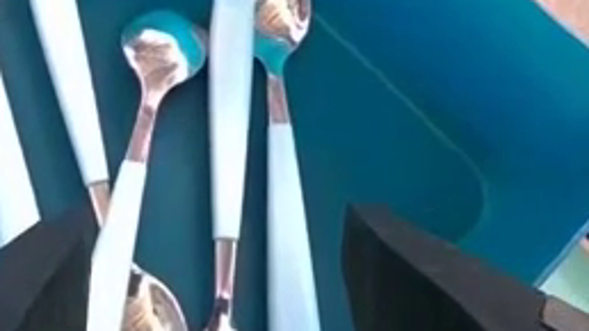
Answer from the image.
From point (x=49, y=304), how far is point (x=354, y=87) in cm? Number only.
20.8
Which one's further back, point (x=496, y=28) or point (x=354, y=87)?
point (x=354, y=87)
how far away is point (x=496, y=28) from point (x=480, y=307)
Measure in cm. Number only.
17.1
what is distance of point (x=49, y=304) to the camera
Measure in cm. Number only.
7.5
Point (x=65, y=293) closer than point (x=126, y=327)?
Yes.
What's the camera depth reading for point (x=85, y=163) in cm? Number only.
22.7
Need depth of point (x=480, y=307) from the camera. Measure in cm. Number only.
7.9
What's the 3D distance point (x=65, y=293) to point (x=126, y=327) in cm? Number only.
13.4
